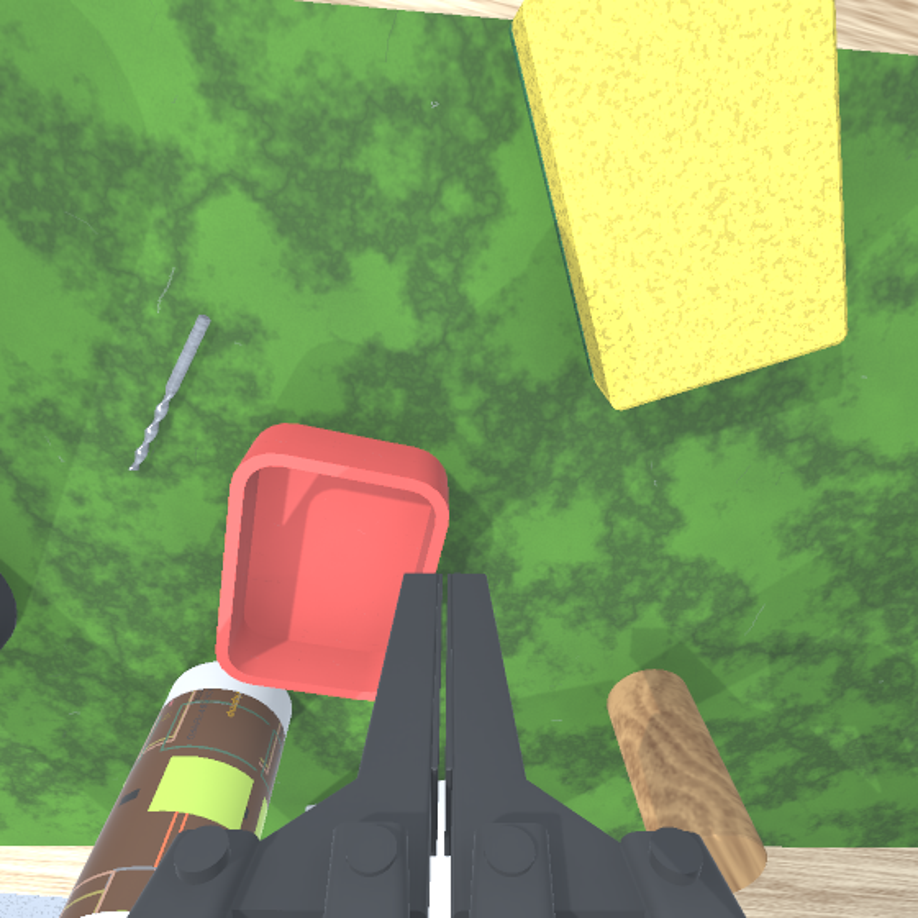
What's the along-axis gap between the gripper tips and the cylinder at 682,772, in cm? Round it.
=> 8 cm
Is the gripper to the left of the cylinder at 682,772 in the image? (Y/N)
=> Y
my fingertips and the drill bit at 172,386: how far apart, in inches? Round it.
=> 6 in
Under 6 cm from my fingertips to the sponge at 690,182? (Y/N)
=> N
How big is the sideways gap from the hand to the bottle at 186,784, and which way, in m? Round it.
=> left: 0.09 m
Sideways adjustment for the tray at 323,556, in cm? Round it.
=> left: 5 cm
